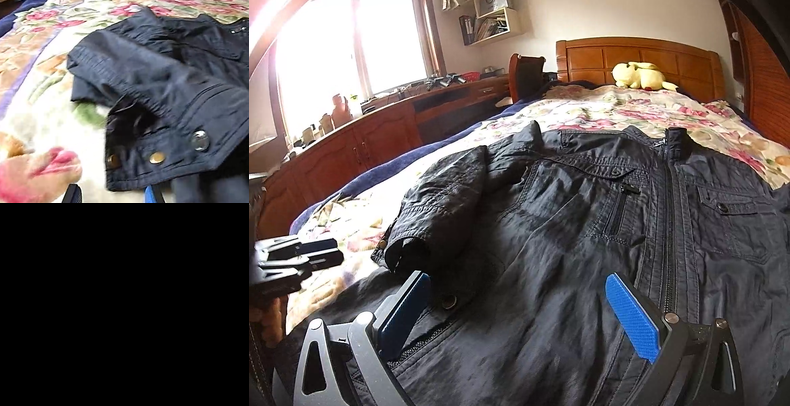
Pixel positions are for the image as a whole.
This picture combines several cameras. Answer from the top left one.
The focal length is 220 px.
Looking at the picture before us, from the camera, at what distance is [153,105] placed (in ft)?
0.61

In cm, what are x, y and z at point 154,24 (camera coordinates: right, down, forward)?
(5.4, -13.9, 38.3)

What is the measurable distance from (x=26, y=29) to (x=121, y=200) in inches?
20.48

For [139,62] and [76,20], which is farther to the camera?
[76,20]

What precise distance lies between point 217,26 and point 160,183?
0.41 metres

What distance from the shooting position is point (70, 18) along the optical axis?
589 mm

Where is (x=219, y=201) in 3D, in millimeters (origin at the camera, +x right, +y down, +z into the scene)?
(70, 69, 139)

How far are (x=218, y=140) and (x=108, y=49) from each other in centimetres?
15.4

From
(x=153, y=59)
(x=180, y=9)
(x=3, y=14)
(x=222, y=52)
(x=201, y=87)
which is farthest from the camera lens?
(x=3, y=14)

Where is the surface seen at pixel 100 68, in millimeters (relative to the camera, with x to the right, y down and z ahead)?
(-24, -34, 224)

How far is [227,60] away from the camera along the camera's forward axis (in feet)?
1.06

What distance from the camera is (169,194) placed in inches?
6.15

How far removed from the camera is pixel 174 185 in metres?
0.16

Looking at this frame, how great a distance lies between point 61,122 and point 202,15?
0.46 metres

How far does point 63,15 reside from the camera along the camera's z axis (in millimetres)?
636

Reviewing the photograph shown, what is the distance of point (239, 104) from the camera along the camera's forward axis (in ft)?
0.51

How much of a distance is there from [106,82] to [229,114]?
11.4 cm

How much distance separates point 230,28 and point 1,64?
1.657ft

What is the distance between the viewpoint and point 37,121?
22.7 centimetres

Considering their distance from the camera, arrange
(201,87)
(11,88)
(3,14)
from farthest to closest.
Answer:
(3,14) → (11,88) → (201,87)

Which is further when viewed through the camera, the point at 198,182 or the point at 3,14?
the point at 3,14

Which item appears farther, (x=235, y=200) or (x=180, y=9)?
(x=180, y=9)

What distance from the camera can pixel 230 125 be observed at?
0.15m
